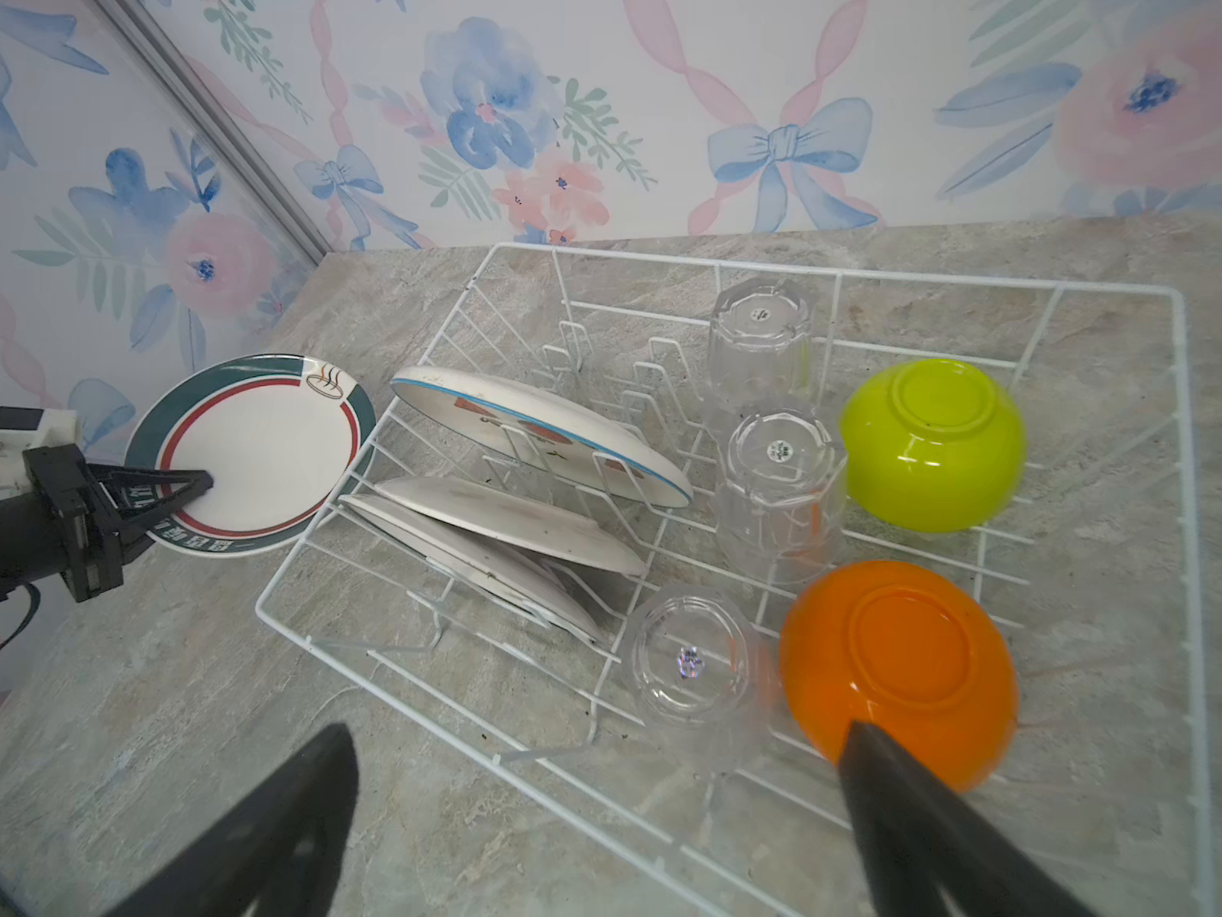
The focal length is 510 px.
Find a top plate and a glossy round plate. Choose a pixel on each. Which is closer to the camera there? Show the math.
Top plate: pixel (269, 418), depth ≈ 50.1 cm
Glossy round plate: pixel (539, 526), depth ≈ 26.7 cm
Comparison: 26.7 < 50.1
Closer to the camera: glossy round plate
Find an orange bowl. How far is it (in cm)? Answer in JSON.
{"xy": [895, 654], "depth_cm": 24.6}
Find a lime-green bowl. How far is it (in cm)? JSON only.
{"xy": [931, 418], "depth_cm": 29.6}
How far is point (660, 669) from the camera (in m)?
0.242
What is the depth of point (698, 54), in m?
0.444
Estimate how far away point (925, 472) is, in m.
0.295
